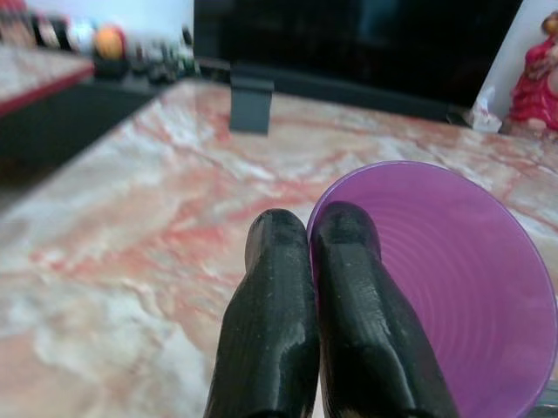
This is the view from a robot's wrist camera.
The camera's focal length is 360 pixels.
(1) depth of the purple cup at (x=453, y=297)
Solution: 0.123 meters
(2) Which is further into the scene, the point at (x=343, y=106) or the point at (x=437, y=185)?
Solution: the point at (x=343, y=106)
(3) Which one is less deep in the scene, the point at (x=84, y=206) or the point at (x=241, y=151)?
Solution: the point at (x=84, y=206)
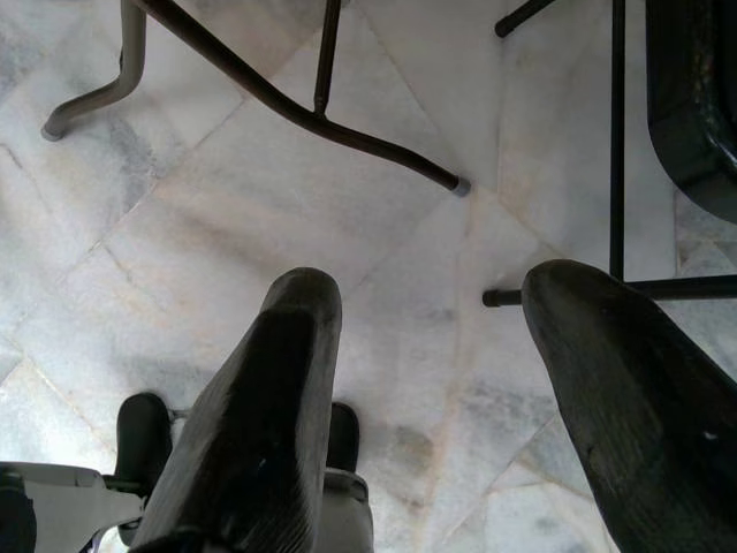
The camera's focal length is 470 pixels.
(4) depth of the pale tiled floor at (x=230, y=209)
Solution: 0.652 meters
